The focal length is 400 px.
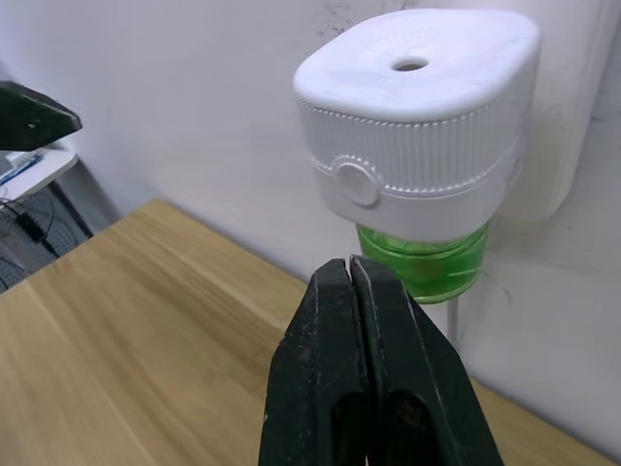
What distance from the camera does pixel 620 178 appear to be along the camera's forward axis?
141 mm

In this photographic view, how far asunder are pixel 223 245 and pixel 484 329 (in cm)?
30.7

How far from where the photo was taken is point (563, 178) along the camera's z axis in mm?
151

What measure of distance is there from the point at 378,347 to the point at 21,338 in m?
0.495

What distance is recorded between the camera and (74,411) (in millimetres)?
342

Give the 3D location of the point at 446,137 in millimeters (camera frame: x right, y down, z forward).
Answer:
(32, -22, 93)

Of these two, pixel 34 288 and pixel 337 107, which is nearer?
pixel 337 107

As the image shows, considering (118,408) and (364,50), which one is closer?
(364,50)

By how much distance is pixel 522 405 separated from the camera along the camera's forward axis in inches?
10.92

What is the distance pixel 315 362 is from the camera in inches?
2.48

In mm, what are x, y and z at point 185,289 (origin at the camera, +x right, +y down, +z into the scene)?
(-134, 61, 426)

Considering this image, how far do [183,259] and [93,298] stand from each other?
10.8 centimetres

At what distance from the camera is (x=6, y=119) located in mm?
164

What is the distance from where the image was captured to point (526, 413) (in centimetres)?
26.7

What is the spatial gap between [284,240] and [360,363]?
0.326m

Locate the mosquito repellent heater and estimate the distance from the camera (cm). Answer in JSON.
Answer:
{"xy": [420, 118], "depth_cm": 9.0}

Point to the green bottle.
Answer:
[425, 260]

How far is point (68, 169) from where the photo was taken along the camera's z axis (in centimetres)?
87.6

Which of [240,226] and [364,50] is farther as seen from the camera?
[240,226]
